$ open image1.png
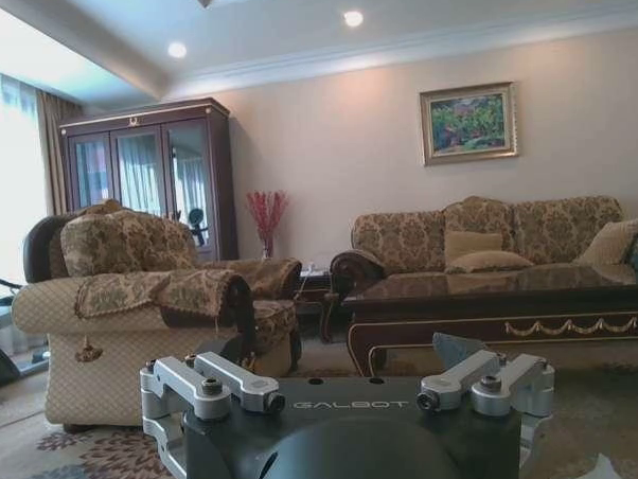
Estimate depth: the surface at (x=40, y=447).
I'd say 5.3 feet.
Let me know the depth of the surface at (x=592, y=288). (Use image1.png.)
Close to 4.9 feet.
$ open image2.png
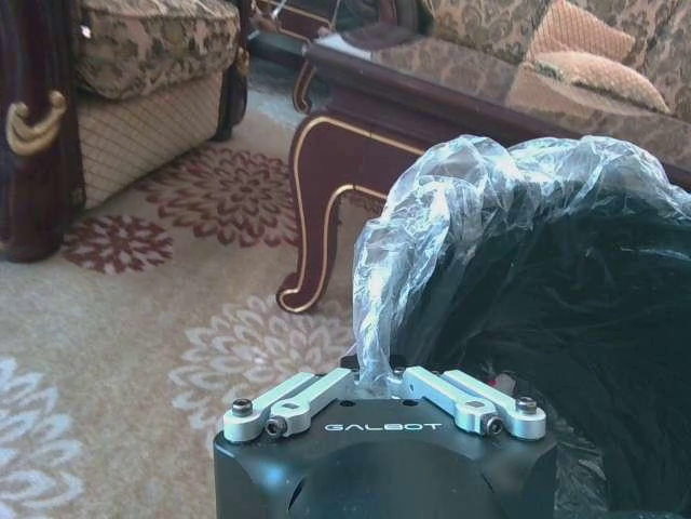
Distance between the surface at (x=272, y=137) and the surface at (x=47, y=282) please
I get 3.4 feet.
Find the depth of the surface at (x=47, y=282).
It's roughly 2.5 feet from the lens.
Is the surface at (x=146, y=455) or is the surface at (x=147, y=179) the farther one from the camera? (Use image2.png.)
It would be the surface at (x=147, y=179).
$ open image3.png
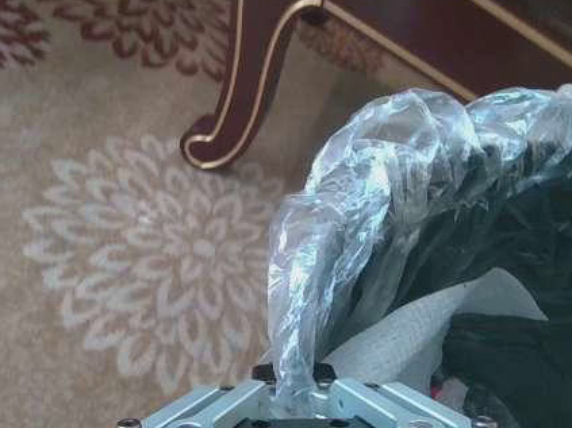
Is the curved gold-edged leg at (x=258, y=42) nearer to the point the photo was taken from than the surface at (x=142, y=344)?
No
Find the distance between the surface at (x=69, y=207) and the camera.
Around 2.2 feet.
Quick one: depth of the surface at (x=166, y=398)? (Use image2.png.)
Estimated at 2.2 feet.
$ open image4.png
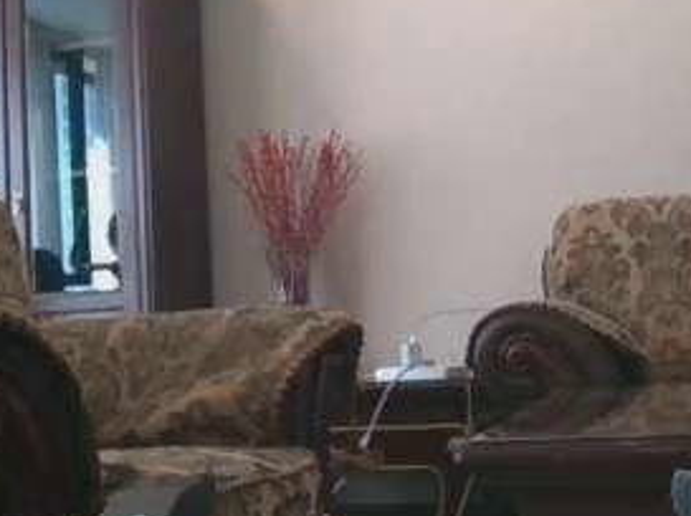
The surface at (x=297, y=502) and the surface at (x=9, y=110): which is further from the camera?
Looks like the surface at (x=9, y=110).
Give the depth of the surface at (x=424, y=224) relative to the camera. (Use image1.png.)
Somewhere near 11.1 feet.
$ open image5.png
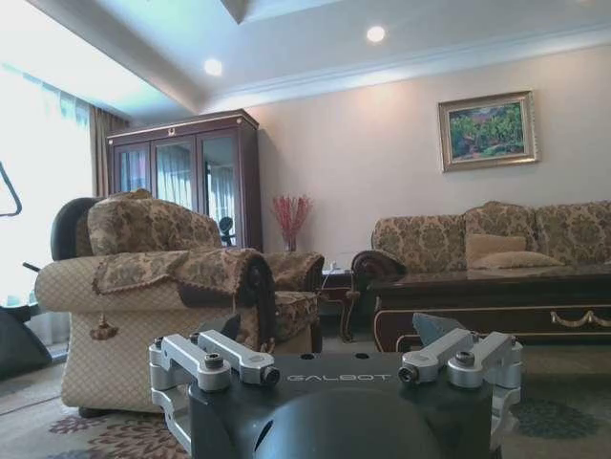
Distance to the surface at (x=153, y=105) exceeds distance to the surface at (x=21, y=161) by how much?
By about 2.1 feet.
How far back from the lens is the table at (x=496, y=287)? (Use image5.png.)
4.2 feet.
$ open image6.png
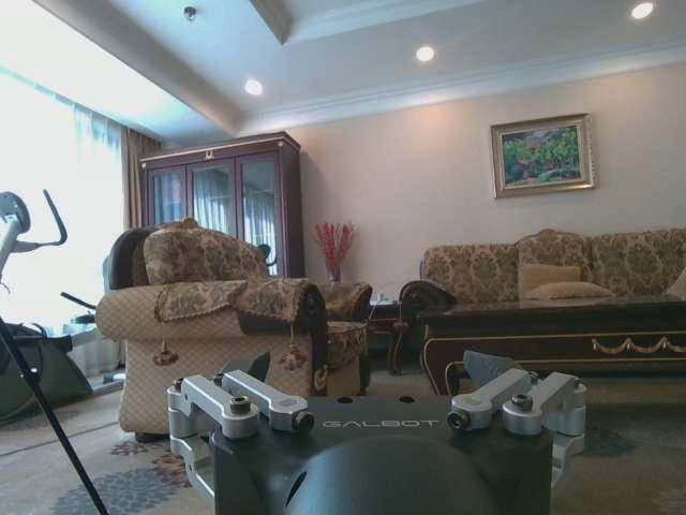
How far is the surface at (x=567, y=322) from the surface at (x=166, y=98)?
I'd say 11.0 feet.
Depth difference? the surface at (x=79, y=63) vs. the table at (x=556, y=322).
4.6 feet farther.
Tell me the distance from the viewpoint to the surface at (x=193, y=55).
About 10.6 feet.
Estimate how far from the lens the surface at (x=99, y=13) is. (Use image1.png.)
It's 9.7 feet away.
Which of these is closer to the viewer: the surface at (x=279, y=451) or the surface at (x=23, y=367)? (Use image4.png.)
Closer: the surface at (x=23, y=367)
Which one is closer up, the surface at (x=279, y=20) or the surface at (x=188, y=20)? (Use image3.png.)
the surface at (x=279, y=20)
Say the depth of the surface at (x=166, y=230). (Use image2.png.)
The camera is 3.3 feet from the surface at (x=166, y=230).
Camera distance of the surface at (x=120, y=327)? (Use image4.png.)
I'd say 5.9 feet.
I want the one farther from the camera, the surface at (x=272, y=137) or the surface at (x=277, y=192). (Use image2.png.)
The surface at (x=272, y=137) is further.
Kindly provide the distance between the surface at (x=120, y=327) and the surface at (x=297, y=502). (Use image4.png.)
1.9 feet
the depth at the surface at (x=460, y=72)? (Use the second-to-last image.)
Roughly 11.2 feet.
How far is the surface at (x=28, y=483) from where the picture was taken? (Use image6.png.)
About 4.8 feet.
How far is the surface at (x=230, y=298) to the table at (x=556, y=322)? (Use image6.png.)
Best guess: 3.9 feet.
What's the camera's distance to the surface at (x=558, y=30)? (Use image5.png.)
It's 10.5 feet away.
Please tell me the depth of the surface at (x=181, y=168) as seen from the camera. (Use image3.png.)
Around 2.6 feet.
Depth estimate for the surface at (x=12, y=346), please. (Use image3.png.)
1.7 feet, roughly.
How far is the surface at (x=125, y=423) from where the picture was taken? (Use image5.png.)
Somewhere near 4.8 feet.
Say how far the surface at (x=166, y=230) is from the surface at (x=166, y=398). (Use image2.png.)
roughly 1.5 feet
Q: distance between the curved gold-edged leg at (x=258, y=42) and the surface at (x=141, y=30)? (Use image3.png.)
About 1.3 feet, straight-line.
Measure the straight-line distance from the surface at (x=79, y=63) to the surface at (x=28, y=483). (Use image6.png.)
roughly 8.9 feet
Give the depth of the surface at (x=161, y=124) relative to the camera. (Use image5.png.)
Depth: 11.9 feet.
